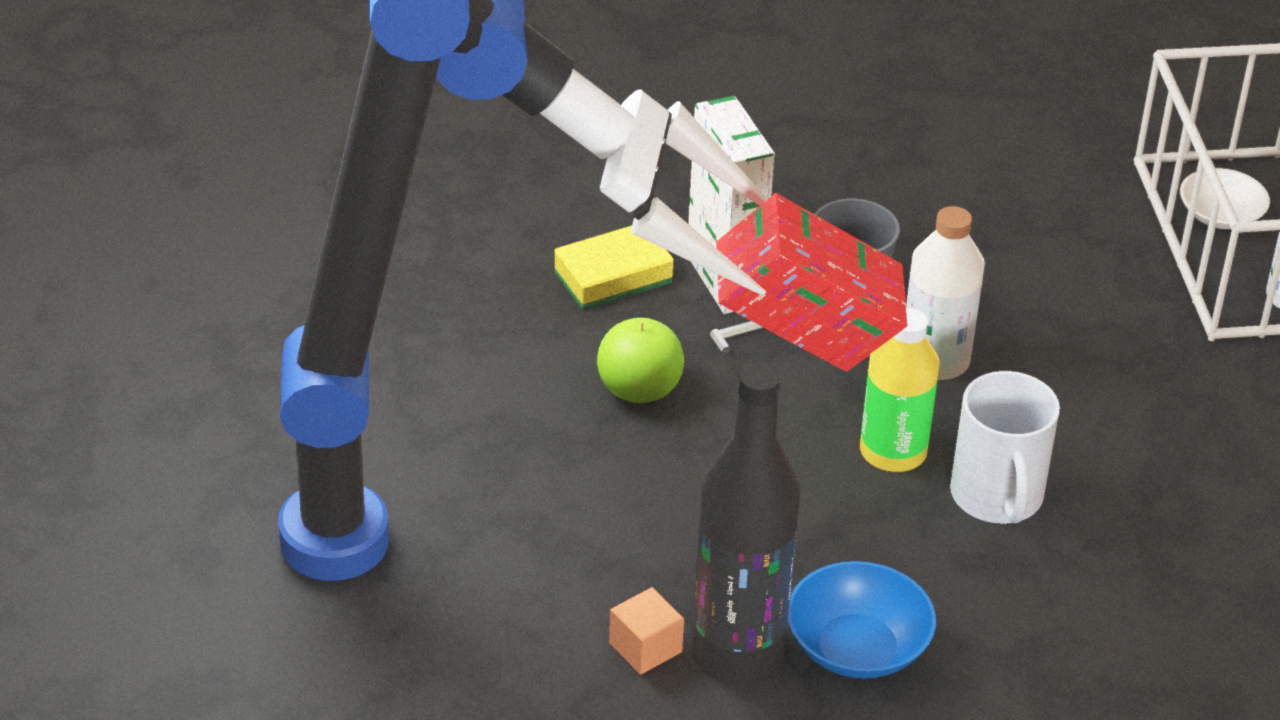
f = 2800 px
Next: overall length of the mug at (1004, 446).
0.4 feet
is the mug at (1004, 446) thinner than 0.3 feet across
(Y/N)
Y
Does the bottle at (746, 543) measure less than 0.3 feet from side to side? (Y/N)
Y
